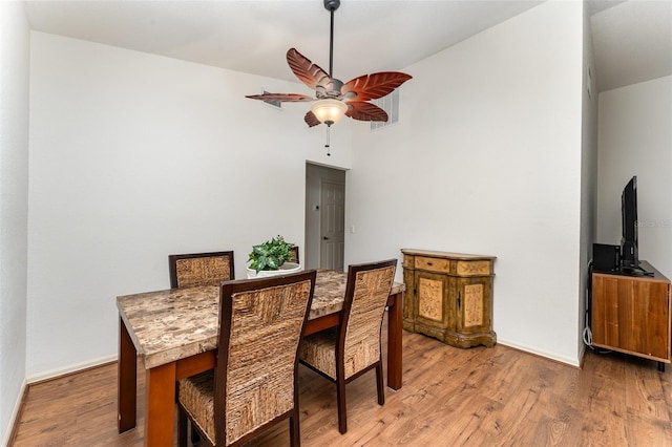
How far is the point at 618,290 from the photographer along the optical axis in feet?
7.93

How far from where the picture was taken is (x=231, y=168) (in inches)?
127

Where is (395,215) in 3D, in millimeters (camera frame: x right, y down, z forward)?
(783, -104, 3812)

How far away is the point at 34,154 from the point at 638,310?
4.91 meters

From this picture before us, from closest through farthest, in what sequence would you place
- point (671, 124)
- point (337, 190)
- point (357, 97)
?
point (357, 97) < point (671, 124) < point (337, 190)

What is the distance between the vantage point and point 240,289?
3.47 ft

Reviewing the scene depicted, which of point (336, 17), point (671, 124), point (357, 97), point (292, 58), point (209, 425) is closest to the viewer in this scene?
point (209, 425)

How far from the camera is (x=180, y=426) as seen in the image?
1441mm

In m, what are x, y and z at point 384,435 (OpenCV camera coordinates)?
(0.27, 1.19, 1.62)

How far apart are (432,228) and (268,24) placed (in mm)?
2623

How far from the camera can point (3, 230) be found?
5.17 ft

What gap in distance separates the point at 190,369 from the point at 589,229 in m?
4.00

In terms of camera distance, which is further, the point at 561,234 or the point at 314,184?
the point at 314,184

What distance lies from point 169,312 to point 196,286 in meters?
0.55

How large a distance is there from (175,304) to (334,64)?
2943mm

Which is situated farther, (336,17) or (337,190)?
(337,190)

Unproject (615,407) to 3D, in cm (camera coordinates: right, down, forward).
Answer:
(181, 119, 187)

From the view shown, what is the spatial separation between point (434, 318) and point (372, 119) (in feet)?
6.72

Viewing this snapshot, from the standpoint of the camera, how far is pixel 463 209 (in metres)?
3.12

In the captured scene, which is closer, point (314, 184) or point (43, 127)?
point (43, 127)

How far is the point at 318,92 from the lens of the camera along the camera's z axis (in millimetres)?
1951

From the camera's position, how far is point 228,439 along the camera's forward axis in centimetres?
117

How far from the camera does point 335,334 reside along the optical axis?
6.25 feet
